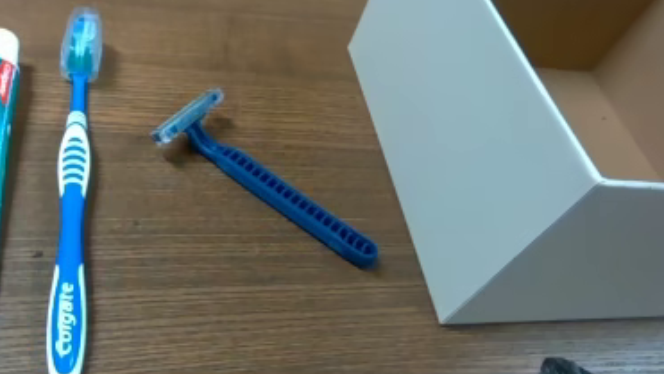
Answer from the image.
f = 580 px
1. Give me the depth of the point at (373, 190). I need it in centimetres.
~29.6 centimetres
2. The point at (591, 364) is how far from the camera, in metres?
~0.273 metres
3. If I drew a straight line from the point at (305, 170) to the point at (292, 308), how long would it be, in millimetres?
~76 millimetres
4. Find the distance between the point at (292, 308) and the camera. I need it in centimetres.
~24.1 centimetres
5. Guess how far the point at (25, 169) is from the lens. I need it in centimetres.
~23.9 centimetres
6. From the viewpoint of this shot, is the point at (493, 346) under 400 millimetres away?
Yes
